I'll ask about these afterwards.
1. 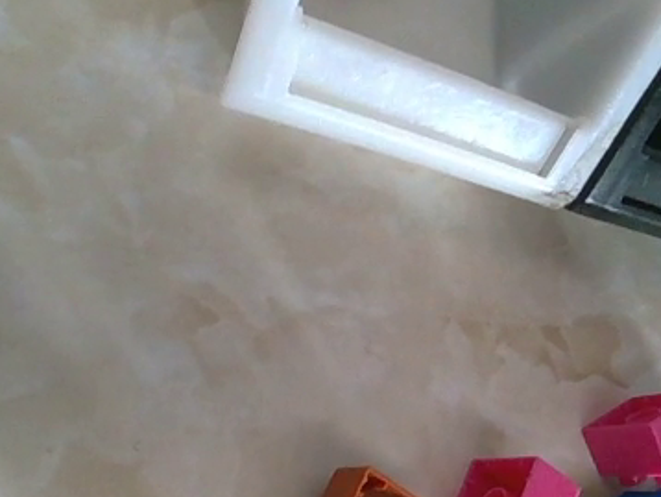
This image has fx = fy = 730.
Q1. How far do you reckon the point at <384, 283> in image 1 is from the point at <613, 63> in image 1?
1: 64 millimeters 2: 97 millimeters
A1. 2

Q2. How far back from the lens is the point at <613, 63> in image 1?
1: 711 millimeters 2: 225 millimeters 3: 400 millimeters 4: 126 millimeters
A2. 2

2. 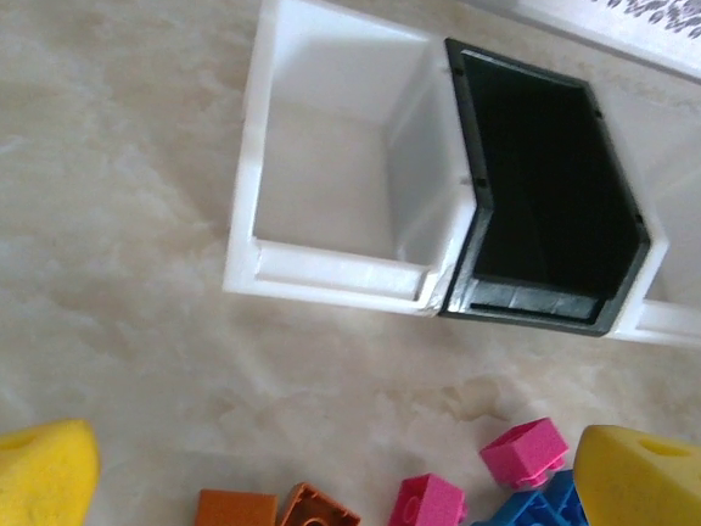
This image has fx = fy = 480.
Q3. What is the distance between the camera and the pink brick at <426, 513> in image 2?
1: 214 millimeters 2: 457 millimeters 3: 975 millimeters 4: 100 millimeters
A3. 1

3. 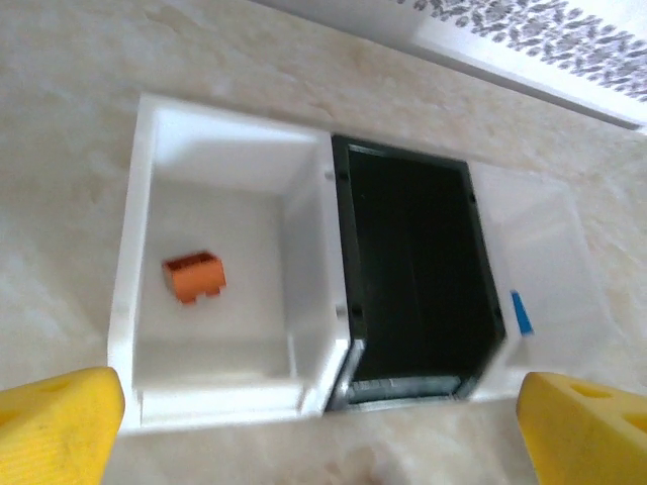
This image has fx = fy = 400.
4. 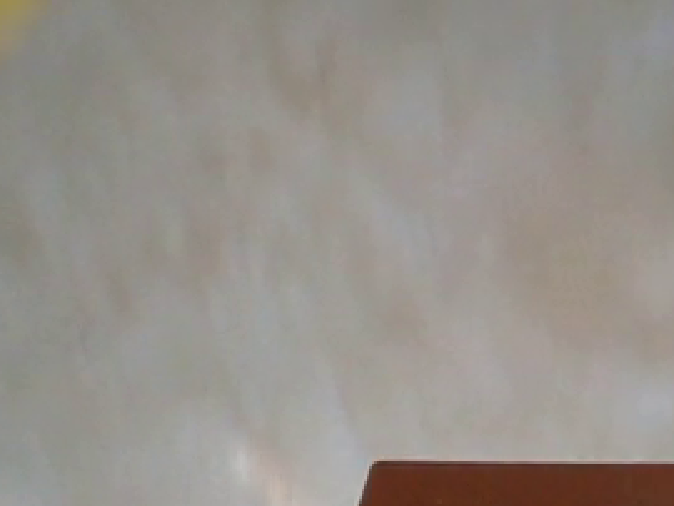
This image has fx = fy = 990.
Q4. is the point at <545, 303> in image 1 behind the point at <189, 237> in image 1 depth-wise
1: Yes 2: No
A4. 1

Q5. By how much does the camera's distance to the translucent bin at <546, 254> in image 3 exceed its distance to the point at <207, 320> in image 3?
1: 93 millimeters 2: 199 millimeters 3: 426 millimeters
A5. 1

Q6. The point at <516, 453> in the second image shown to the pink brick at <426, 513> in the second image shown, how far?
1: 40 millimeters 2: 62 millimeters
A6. 2

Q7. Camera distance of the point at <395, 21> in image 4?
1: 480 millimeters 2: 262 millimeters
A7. 2

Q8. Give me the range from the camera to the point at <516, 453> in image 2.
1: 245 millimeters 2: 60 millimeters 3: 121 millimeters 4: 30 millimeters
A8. 1

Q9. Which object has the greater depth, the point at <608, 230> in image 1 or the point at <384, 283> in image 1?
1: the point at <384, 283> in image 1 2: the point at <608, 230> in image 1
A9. 2

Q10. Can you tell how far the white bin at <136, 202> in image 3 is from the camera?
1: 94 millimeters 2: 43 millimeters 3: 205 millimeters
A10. 3

